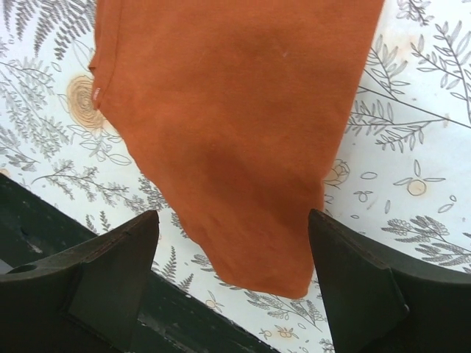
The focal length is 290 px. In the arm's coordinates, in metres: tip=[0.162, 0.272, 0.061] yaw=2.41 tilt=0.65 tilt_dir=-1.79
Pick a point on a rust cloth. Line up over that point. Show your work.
Rust cloth: pixel (226, 95)
Going straight down, the gripper lands at: (255, 192)
Error right in the image ≈ -0.019 m
Error up in the image ≈ 0.058 m
Image right, in the arm's axes = (cos(yaw), sin(yaw)) = (cos(2.41), sin(2.41)) = (-0.744, 0.668)
Image up, in the arm's axes = (-sin(yaw), cos(yaw)) = (-0.668, -0.744)
Move = error right × image right + error up × image up = -0.019 × (-0.744, 0.668) + 0.058 × (-0.668, -0.744) = (-0.025, -0.056) m
Goal = tip + move = (0.162, 0.272) + (-0.025, -0.056) = (0.137, 0.216) m
Distance to move = √((-0.025)² + (-0.056)²) = 0.061 m
Lined up before moving (within 0.02 m)? 0.061 ≥ 0.02, so no
